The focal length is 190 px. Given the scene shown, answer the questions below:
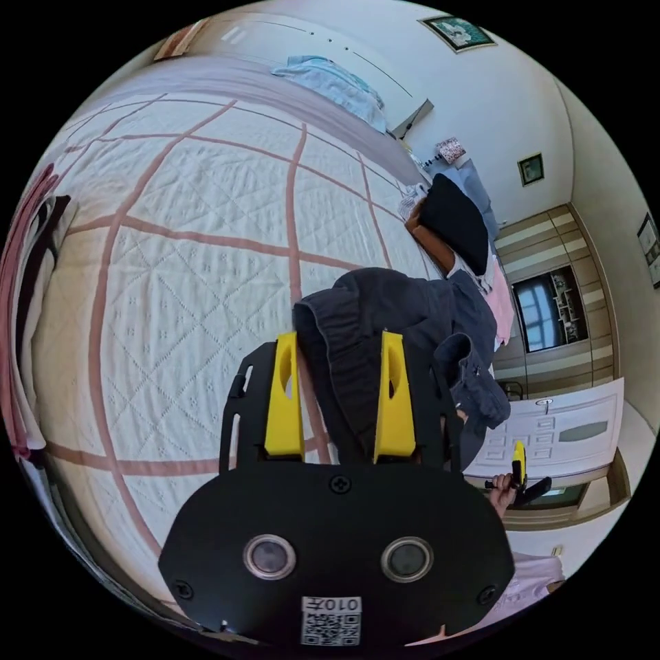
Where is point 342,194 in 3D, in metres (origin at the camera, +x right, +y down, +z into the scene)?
(0.021, -0.271, 0.308)

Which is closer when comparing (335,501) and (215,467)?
(335,501)

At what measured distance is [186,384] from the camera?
12.2 centimetres

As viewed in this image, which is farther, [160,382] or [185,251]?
[185,251]

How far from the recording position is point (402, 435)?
0.064m

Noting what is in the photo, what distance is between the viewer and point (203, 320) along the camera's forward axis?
0.460 ft

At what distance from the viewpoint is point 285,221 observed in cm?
21.3

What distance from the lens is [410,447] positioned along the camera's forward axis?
2.37 inches

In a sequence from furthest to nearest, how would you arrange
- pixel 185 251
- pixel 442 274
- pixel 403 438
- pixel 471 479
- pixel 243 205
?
pixel 471 479, pixel 442 274, pixel 243 205, pixel 185 251, pixel 403 438

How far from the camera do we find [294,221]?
8.72 inches

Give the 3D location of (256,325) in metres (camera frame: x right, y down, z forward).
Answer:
(-0.069, -0.011, 0.168)

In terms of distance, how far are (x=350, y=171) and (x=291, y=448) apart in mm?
531

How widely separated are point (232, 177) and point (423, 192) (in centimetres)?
62.7

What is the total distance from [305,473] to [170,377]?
0.134m

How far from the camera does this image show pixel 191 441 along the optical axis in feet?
0.370

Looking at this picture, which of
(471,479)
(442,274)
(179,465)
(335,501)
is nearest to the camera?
(335,501)

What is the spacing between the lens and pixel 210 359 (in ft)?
0.452

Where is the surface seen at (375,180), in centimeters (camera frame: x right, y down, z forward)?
(12.6, -44.4, 43.4)

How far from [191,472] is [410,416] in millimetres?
164

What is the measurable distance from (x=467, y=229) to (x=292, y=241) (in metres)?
0.558

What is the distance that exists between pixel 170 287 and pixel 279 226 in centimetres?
14.2

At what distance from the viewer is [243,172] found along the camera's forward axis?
185mm

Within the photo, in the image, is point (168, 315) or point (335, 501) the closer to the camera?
point (335, 501)
